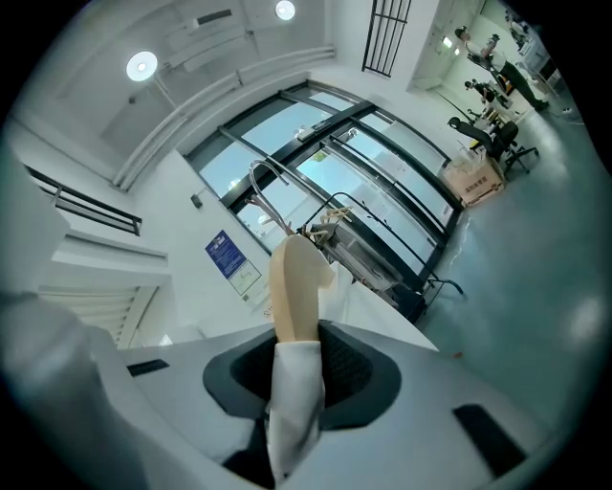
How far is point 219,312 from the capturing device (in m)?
1.25

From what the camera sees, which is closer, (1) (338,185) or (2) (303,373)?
(2) (303,373)

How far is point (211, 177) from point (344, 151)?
2082 mm

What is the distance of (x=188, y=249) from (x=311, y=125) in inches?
96.51

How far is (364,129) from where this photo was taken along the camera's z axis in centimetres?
195.4

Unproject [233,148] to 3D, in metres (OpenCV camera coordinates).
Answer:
(-1.249, -1.673, 2.059)

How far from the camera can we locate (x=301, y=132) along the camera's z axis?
1.84 meters

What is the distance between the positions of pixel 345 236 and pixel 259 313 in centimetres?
103.9

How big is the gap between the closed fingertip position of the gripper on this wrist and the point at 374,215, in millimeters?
1419

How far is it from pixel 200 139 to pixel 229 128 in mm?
619

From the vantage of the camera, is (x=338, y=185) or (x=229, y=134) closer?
(x=338, y=185)

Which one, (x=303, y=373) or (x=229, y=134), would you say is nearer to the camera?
(x=303, y=373)

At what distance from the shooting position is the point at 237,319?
4.072 feet

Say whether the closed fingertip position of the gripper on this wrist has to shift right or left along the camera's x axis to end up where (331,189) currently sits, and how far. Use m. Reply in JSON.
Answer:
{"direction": "right", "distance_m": 0.326}

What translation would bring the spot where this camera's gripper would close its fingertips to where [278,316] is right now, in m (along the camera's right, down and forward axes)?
(-0.012, -0.005, -0.014)

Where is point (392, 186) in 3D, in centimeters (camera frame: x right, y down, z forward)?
(118.5, -82.8, 174.3)

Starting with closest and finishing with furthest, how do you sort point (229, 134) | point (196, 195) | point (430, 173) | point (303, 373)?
point (303, 373), point (196, 195), point (430, 173), point (229, 134)

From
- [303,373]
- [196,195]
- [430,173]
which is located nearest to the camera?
[303,373]

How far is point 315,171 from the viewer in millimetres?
1842

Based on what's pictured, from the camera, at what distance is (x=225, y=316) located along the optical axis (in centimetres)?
124.7

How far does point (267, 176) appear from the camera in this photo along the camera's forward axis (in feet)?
6.01

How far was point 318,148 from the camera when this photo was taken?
1.90 m

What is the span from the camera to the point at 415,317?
1.27 m

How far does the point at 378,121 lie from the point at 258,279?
3.27m

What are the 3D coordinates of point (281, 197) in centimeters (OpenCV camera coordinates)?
(-33.0, -64.2, 184.4)

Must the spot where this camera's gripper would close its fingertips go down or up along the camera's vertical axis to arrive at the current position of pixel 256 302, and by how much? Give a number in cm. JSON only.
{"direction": "down", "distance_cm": 47.7}

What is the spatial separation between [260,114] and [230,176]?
165.3 centimetres
